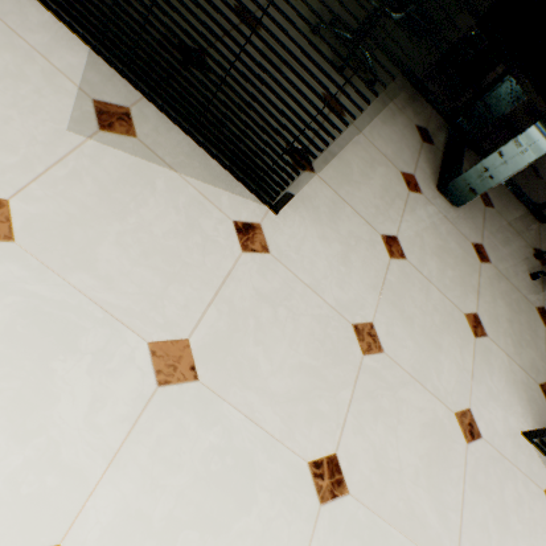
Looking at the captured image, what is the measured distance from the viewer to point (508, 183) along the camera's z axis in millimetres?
4388

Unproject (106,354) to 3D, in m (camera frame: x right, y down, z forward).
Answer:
(-0.53, 0.26, 1.27)

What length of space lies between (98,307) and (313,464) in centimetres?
98

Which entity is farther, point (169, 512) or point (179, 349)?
point (179, 349)

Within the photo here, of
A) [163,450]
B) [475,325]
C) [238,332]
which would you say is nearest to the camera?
[163,450]

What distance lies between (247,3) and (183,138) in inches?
58.4

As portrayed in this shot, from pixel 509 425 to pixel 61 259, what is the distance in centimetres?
252

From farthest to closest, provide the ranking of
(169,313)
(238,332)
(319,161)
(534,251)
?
(534,251)
(319,161)
(238,332)
(169,313)

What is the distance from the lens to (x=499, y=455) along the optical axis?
2308mm

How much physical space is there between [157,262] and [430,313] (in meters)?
1.67

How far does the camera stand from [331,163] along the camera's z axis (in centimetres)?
267

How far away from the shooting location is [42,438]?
1042mm

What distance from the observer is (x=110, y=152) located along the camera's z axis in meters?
1.68

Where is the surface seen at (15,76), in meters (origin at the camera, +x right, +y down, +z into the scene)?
(-0.97, -0.73, 1.58)

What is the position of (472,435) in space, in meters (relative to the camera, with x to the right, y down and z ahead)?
(1.02, 0.86, 2.25)

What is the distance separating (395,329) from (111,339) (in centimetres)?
151

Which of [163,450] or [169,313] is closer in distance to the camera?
[163,450]

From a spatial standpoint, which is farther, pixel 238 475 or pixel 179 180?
pixel 179 180

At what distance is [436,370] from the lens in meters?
2.33

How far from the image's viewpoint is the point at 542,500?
2.36 meters

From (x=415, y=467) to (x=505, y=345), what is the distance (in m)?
1.40

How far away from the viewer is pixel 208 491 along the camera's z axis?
1.25 m

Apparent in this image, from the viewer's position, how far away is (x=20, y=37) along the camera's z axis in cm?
169
